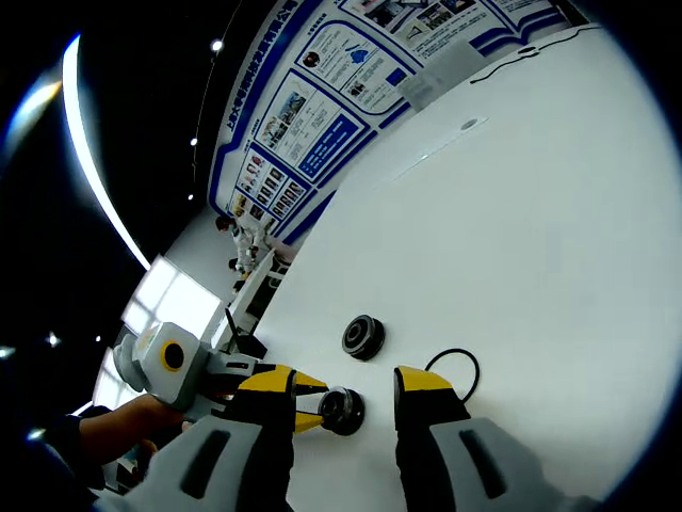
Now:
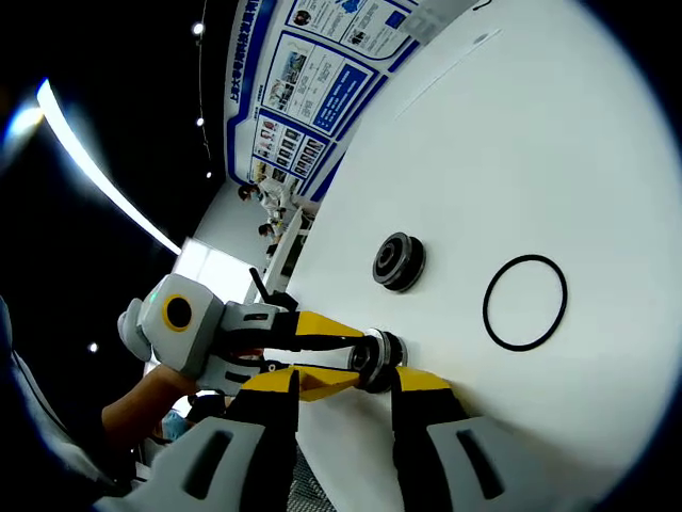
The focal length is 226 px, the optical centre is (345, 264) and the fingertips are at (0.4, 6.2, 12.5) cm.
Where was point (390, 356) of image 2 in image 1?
[352, 407]
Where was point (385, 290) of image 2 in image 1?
[351, 358]
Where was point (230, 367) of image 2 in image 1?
[215, 405]
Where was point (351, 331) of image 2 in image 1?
[317, 382]
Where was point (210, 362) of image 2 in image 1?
[197, 399]
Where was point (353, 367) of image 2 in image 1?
[322, 413]
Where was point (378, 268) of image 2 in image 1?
[347, 341]
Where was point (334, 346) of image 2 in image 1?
[304, 392]
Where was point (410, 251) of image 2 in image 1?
[373, 331]
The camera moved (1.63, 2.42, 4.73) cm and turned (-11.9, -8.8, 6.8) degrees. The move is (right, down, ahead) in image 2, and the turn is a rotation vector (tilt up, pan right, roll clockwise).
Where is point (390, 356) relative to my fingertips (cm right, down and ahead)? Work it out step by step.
In image 1: (352, 407)
Lens distortion: too large to triangulate
Depth ≈ 12.1 cm
Right of the camera ≈ 2.6 cm
Down from the camera ≈ 5.4 cm
Offset = (right, down, depth) - fingertips = (2.6, 5.4, 12.1) - (0.4, 6.2, 12.5) = (2.2, -0.8, -0.4) cm
Is that point where the fingertips would close? maybe
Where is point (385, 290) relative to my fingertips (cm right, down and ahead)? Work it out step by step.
In image 1: (351, 358)
Lens distortion: too large to triangulate
Depth ≈ 18.3 cm
Right of the camera = (x - centre x) * depth / focal length = (385 - 345) * 18.3 / 226 = 3.2 cm
Down from the camera = (y - centre y) * depth / focal length = (290 - 264) * 18.3 / 226 = 2.1 cm
Offset = (right, down, depth) - fingertips = (3.2, 2.1, 18.3) - (0.4, 6.2, 12.5) = (2.8, -4.1, 5.8) cm
Is that point where the fingertips would close? no
